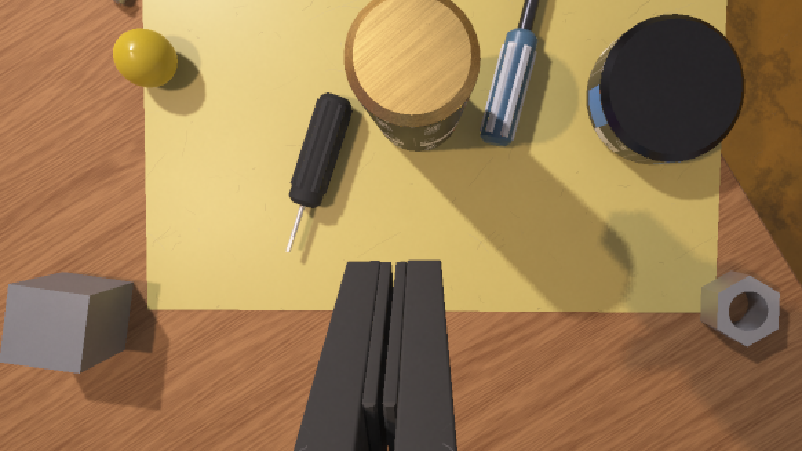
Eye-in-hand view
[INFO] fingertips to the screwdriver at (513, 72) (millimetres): 229
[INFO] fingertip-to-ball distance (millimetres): 261
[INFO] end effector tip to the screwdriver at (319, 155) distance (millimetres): 213
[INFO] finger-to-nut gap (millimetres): 307
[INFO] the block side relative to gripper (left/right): left
